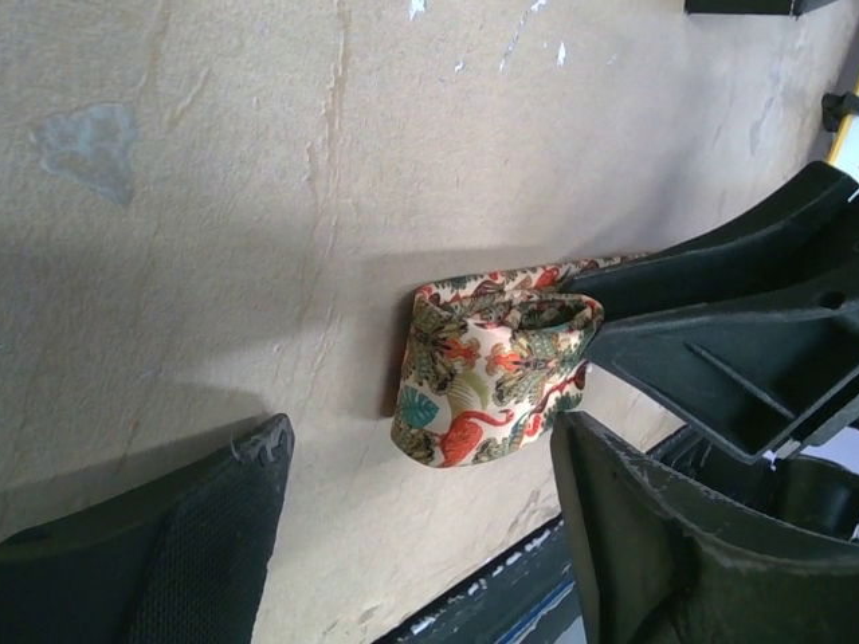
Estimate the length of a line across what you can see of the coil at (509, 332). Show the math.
Real size ≈ 6.2 cm
Edges: (501, 271), (524, 446)
Size in the image = √((524 − 501)² + (446 − 271)²) = 177 px
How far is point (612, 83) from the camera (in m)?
0.229
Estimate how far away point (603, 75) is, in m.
0.222
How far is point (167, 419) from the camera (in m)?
0.129
